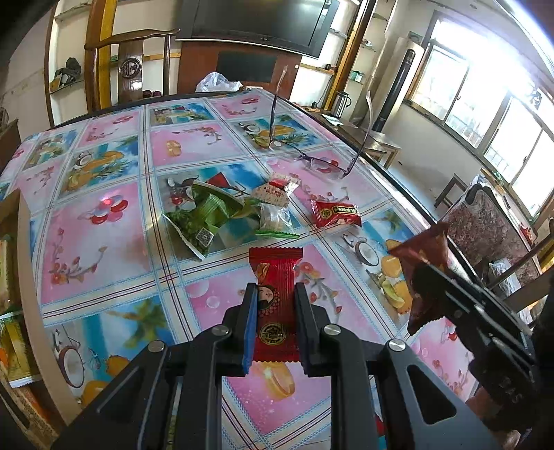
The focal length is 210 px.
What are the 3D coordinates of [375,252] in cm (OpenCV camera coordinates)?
(11.3, 2.2, 22.2)

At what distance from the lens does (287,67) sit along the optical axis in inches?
57.22

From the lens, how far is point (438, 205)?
2.048 m

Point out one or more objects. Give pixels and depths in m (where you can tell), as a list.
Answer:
- clear packet [275,218]
- tabletop [104,222]: 0.162 m
- small red packet [336,215]: 0.222 m
- cardboard box [24,277]
- green packet [204,216]: 0.165 m
- bright red snack packet [276,280]: 0.117 m

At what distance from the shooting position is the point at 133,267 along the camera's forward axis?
5.70 inches

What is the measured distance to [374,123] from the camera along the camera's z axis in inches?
91.16

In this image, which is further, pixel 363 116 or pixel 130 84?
pixel 363 116

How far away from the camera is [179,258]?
162mm

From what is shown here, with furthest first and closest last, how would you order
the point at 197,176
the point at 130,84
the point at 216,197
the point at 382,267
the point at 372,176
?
1. the point at 130,84
2. the point at 372,176
3. the point at 197,176
4. the point at 382,267
5. the point at 216,197

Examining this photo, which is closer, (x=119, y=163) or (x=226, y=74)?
(x=119, y=163)

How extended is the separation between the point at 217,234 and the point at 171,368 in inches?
5.41

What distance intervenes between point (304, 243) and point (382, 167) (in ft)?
0.921

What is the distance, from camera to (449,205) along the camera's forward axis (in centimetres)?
200.0

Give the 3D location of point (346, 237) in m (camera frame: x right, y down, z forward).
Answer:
(0.077, 0.005, 0.225)

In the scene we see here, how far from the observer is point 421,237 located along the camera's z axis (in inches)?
4.78

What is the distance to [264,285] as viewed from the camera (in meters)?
0.115

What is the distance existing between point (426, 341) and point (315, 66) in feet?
7.456

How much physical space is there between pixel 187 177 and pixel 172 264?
118 millimetres
